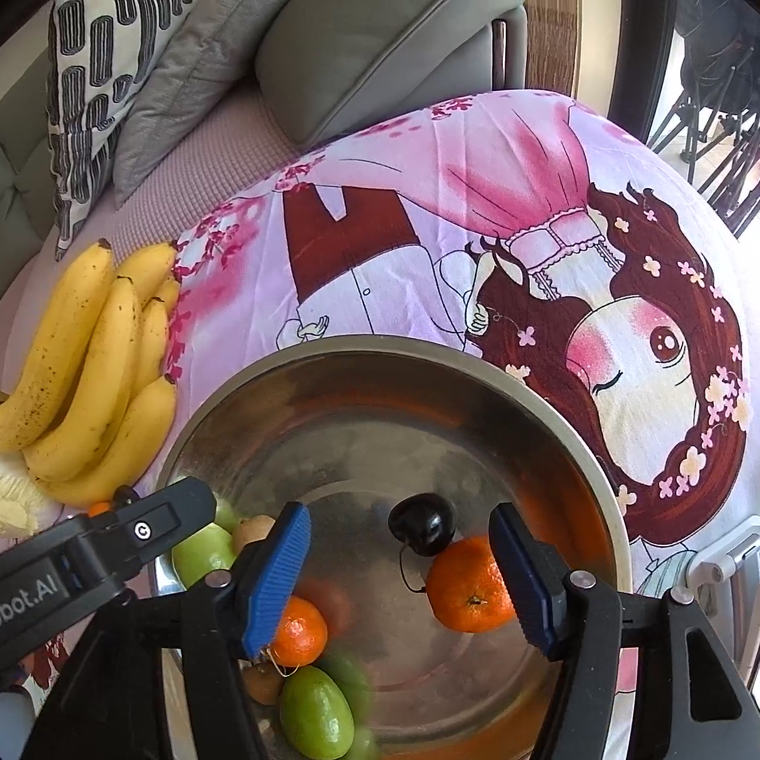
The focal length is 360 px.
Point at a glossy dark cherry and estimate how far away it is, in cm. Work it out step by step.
Location: (423, 531)
Endpoints: (406, 545), (442, 497)
Size in the image = sqrt((442 - 406)^2 + (545 - 497)^2) = 60 px
Actual size ≈ 2.5 cm
Distance from the camera = focal length * actual size / size in the image = 360 * 2.5 / 60 = 15.0 cm
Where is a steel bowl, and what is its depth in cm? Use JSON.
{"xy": [507, 381], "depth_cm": 13.0}
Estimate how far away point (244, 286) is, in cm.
21.5
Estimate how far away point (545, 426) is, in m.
0.124
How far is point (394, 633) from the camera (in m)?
0.150
